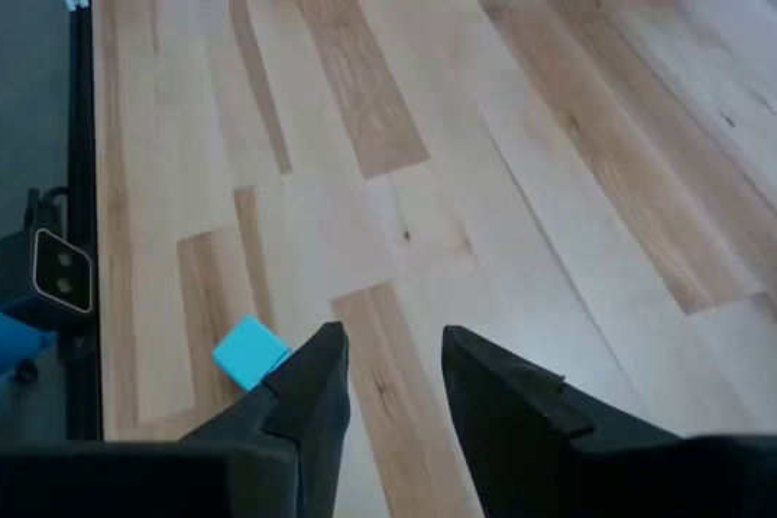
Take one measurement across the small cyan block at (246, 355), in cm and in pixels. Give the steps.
Actual span ≈ 3.0 cm
Edge pixels: (227, 375), (271, 331)
Span in the image = √((271 - 227)² + (375 - 331)²) = 62 px
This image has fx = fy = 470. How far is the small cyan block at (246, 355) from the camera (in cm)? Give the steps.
Depth = focal length × actual span / span in the image = 470 × 3.0 / 62 = 22.7 cm
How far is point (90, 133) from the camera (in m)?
0.375
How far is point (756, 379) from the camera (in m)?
0.226
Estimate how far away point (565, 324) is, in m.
0.251
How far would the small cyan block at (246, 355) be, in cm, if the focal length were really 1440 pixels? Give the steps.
Depth = focal length × actual span / span in the image = 1440 × 3.0 / 62 = 69.7 cm
